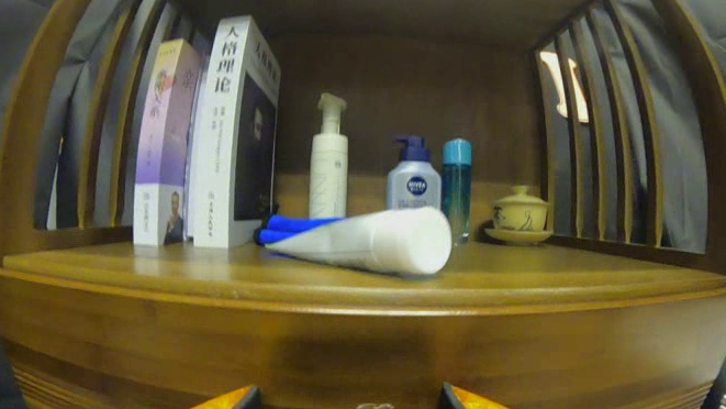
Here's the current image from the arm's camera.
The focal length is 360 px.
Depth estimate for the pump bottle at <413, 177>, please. 38.8 centimetres
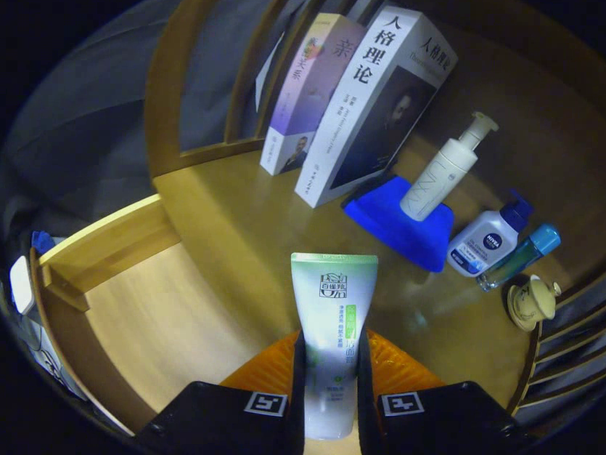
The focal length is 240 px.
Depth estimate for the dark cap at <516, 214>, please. 17.0 centimetres
